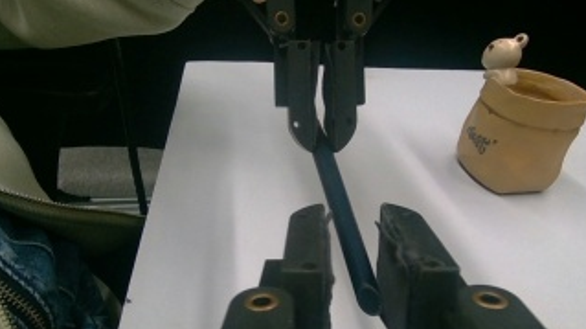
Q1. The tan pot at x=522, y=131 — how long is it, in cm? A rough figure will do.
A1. Approx. 11 centimetres

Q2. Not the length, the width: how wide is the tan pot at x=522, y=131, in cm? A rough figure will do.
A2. Approx. 7 centimetres

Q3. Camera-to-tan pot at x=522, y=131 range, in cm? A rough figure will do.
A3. Approx. 28 centimetres

